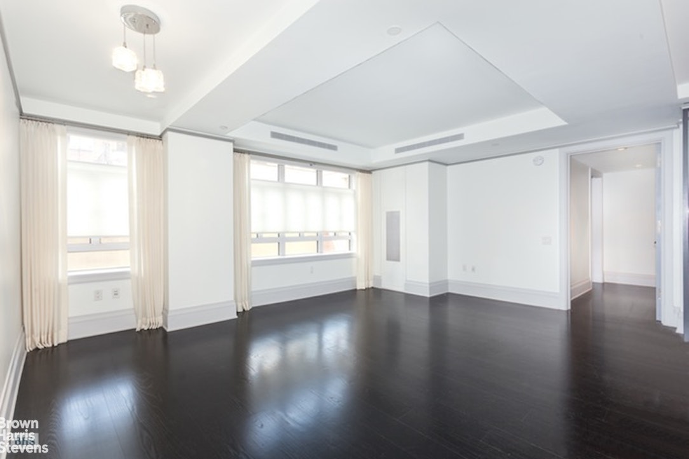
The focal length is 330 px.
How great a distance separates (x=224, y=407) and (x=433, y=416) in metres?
1.58

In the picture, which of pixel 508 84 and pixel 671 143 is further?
pixel 671 143

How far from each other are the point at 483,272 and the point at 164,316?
5485 millimetres

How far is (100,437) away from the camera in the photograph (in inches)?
85.6

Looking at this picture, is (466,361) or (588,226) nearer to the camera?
(466,361)

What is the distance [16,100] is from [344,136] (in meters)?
4.15

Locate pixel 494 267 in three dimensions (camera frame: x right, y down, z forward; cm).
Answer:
(283, 73, 623)

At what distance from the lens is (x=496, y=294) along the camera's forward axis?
20.2 ft

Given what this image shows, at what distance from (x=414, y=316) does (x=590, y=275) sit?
476cm

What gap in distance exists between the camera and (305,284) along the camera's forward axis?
635 centimetres

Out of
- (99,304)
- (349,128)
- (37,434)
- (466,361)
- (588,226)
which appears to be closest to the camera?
(37,434)

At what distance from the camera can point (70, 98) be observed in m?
3.78

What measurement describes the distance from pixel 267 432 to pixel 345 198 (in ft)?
17.4

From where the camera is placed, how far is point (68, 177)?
13.4 feet

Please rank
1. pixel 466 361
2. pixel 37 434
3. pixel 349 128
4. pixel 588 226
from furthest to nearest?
pixel 588 226 > pixel 349 128 > pixel 466 361 > pixel 37 434

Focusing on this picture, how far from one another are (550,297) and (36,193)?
288 inches

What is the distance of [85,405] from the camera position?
2.56 m

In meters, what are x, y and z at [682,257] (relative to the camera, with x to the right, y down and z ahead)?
(4.31, 0.35, 4.21)

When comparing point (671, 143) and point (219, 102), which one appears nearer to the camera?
point (219, 102)

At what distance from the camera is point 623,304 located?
5629 millimetres

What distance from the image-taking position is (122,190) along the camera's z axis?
446 cm

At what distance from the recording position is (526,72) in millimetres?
2867

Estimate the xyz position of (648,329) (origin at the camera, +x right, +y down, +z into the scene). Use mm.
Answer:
(3920, 1290, 4250)
